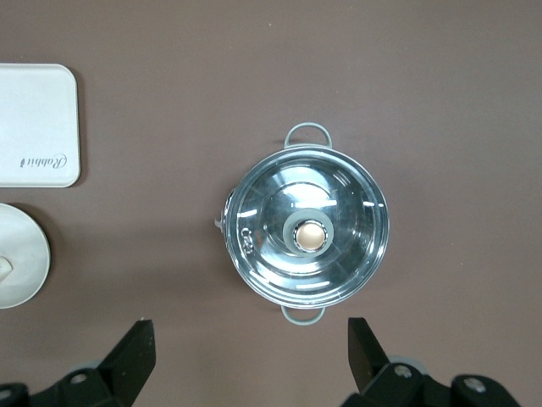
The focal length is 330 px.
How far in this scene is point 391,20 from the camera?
0.581m

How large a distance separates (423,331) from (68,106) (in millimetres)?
789

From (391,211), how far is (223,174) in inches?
12.58

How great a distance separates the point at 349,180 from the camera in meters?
0.513

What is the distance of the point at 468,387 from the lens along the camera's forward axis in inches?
3.69

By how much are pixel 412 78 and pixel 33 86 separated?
27.02 inches

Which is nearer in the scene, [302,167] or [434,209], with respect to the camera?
[302,167]

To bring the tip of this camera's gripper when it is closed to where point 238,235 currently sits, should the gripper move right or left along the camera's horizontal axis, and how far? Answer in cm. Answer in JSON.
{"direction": "left", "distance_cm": 4.2}

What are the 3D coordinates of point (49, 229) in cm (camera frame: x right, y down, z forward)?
(-42.4, 4.6, 61.6)

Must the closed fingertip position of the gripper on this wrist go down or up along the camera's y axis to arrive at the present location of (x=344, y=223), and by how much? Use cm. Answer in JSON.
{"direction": "up", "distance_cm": 2.8}

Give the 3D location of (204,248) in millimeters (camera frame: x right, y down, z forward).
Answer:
(-129, 81, 619)

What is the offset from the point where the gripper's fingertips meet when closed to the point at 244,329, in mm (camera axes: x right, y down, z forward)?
(-45, 181, 468)

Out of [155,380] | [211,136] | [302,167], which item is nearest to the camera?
[302,167]

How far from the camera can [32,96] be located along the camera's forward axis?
1.937 feet

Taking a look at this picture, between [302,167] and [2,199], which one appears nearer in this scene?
[302,167]

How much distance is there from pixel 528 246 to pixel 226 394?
64.8 centimetres

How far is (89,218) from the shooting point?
2.015 ft

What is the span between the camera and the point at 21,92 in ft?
1.935

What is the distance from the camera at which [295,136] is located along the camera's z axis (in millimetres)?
598

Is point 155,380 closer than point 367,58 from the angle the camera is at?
No

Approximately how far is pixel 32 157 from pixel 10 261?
0.666 ft

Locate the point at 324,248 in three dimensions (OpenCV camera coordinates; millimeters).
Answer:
(69, 58, 437)

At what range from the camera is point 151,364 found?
145 mm

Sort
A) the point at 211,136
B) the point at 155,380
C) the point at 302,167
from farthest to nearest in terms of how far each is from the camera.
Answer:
the point at 155,380
the point at 211,136
the point at 302,167

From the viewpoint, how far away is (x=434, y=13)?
58.0 cm

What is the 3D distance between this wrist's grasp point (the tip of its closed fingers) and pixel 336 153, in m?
0.355

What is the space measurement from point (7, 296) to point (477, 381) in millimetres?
774
